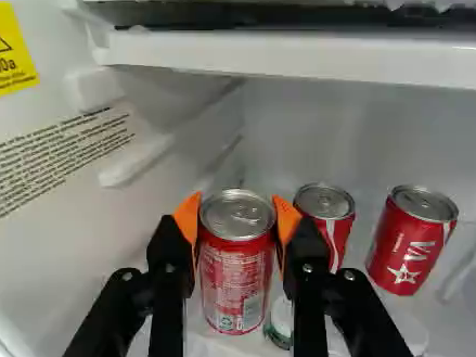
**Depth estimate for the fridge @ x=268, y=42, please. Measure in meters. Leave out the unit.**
0.109

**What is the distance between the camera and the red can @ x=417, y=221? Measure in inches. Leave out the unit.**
8.9

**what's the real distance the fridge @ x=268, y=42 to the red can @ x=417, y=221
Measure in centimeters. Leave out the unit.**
21.2

